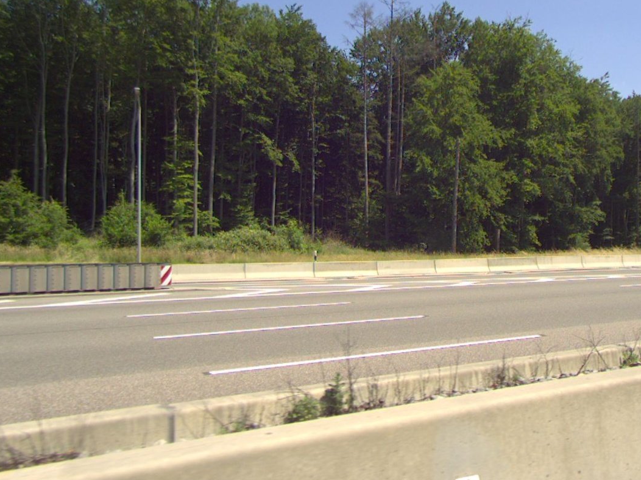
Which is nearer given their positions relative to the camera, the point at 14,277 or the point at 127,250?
the point at 14,277

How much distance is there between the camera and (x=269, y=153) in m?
74.5

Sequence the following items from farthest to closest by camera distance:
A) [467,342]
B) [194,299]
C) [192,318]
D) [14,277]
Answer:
1. [14,277]
2. [194,299]
3. [192,318]
4. [467,342]

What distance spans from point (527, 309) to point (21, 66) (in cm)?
6837

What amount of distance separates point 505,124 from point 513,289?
1910 inches

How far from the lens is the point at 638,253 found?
38.8 m

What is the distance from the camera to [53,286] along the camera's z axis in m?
20.3

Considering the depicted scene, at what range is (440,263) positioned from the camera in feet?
109

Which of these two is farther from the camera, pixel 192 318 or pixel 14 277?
pixel 14 277

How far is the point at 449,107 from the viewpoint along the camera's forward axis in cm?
5575

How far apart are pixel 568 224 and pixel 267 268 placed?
55293 mm

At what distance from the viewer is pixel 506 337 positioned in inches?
382

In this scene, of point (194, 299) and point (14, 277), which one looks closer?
point (194, 299)

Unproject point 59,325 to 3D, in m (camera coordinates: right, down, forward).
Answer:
(-5.05, 1.59, 12.03)

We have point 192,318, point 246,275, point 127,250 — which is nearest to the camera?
point 192,318

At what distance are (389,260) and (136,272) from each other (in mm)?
14880

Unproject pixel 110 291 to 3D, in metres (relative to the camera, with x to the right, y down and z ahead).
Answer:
(-6.80, 1.60, 20.07)

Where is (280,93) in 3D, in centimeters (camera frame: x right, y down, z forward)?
(-433, -1569, 6682)

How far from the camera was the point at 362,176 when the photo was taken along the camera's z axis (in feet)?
225

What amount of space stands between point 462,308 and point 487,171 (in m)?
47.4

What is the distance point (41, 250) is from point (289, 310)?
102 feet

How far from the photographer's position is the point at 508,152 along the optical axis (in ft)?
209

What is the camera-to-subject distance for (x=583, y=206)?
7529cm
